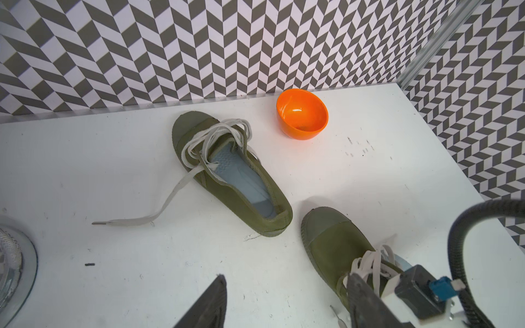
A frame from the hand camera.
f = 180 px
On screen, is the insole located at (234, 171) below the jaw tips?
No
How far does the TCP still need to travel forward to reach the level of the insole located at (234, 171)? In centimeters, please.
Roughly 19.5 centimeters
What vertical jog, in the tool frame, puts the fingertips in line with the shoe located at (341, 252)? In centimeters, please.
Down by 14.3 centimeters
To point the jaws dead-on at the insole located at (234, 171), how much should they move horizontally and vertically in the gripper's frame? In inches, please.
Left by 2.3 inches; down by 1.8 inches
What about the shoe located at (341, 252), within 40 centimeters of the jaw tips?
Yes
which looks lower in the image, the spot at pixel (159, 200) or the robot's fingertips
The robot's fingertips
